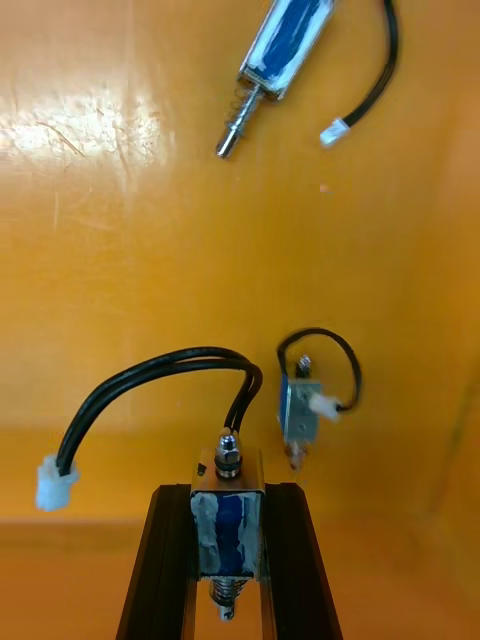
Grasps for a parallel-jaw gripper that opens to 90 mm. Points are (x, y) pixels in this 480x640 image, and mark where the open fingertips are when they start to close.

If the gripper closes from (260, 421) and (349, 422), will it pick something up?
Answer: Yes

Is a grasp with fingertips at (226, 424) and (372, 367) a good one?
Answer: Yes

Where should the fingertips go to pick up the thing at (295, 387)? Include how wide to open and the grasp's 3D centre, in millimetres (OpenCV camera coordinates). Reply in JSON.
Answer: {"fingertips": [[240, 459], [355, 346]], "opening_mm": 71, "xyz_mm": [27, 40, 166]}

